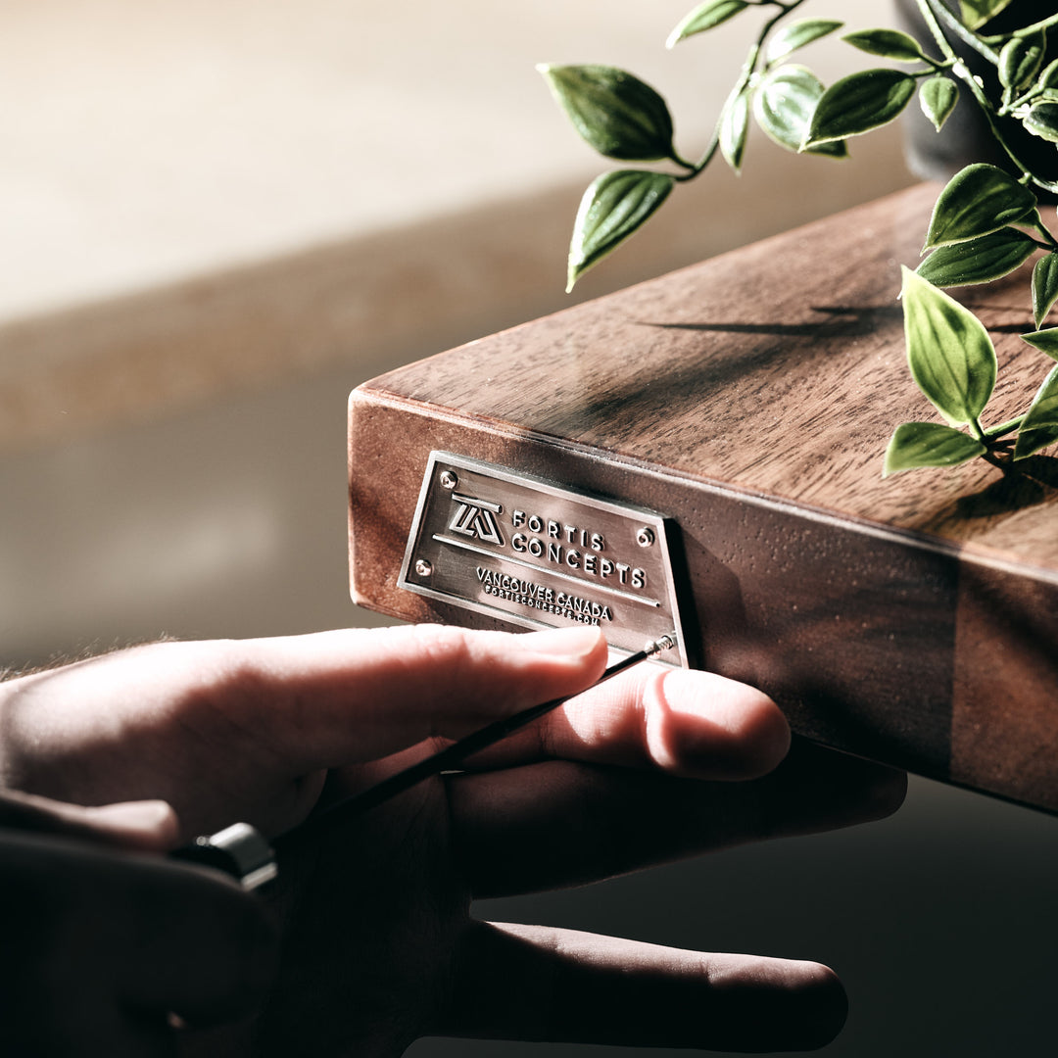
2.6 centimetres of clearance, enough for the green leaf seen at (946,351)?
yep
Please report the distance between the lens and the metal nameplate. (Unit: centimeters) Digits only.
40.2
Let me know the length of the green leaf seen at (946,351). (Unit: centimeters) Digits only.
3.2
